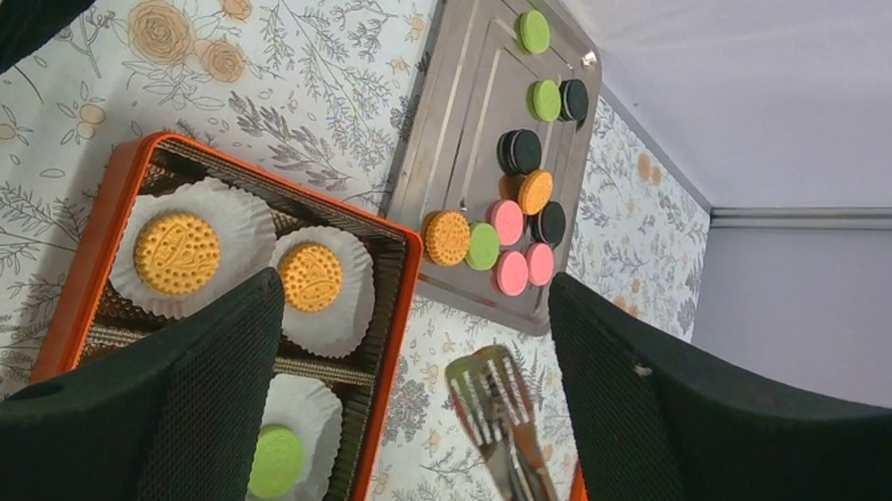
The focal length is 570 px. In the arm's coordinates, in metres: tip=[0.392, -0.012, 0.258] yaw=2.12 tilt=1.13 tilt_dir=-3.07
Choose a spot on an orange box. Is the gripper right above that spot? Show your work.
Orange box: at (88, 323)
Where the gripper would land: (123, 256)
Error right in the image ≈ -0.028 m
Error up in the image ≈ -0.030 m
Image right, in the arm's axes = (cos(yaw), sin(yaw)) = (cos(2.12), sin(2.12)) = (-0.522, 0.853)
Image up, in the arm's axes = (-sin(yaw), cos(yaw)) = (-0.853, -0.522)
Move = error right · image right + error up · image up = -0.028 · (-0.522, 0.853) + (-0.030) · (-0.853, -0.522) = (0.040, -0.008) m
Goal = tip + move = (0.392, -0.012) + (0.040, -0.008) = (0.432, -0.020) m
Length of the move = √(0.040² + (-0.008)²) = 0.041 m
Lined up (within 0.02 m)? 0.041 ≥ 0.02, so no
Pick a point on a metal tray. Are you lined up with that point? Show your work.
Metal tray: at (483, 73)
Where the gripper would land: (123, 256)
Error right in the image ≈ 0.317 m
Error up in the image ≈ 0.172 m
Image right, in the arm's axes = (cos(yaw), sin(yaw)) = (cos(2.12), sin(2.12)) = (-0.522, 0.853)
Image up, in the arm's axes = (-sin(yaw), cos(yaw)) = (-0.853, -0.522)
Move = error right · image right + error up · image up = 0.317 · (-0.522, 0.853) + 0.172 · (-0.853, -0.522) = (-0.312, 0.181) m
Goal = tip + move = (0.392, -0.012) + (-0.312, 0.181) = (0.080, 0.169) m
Length of the move = √((-0.312)² + 0.181²) = 0.361 m
Lined up (within 0.02 m)? 0.361 ≥ 0.02, so no
